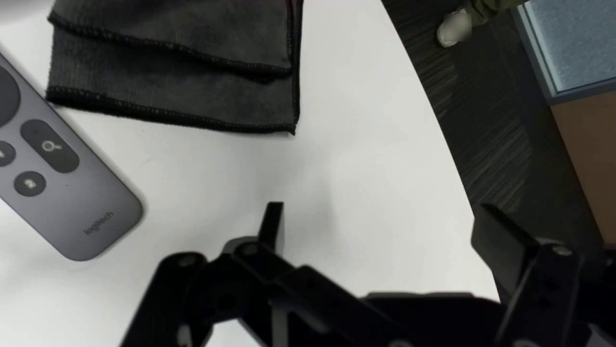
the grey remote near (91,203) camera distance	8 in
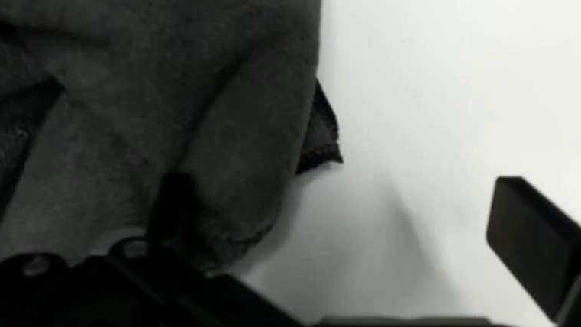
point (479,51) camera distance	10 in
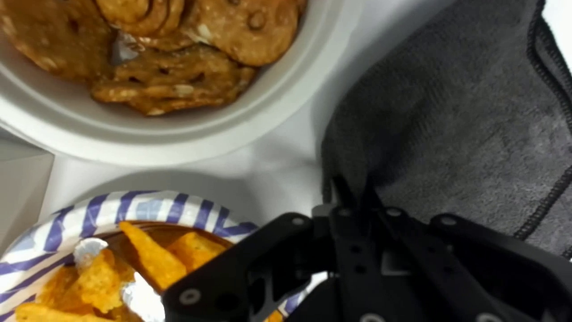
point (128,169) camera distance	7 in
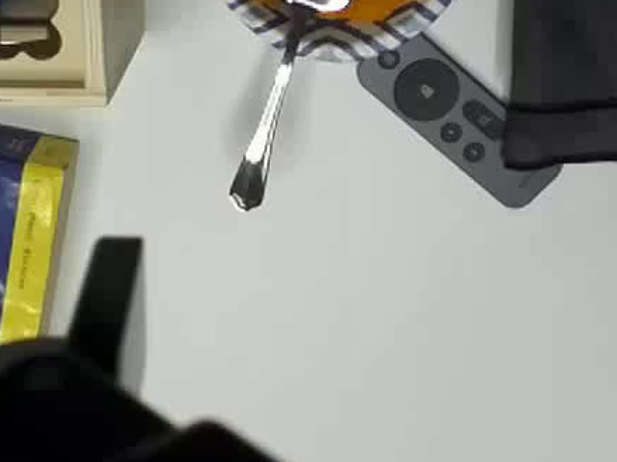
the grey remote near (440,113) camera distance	24 in
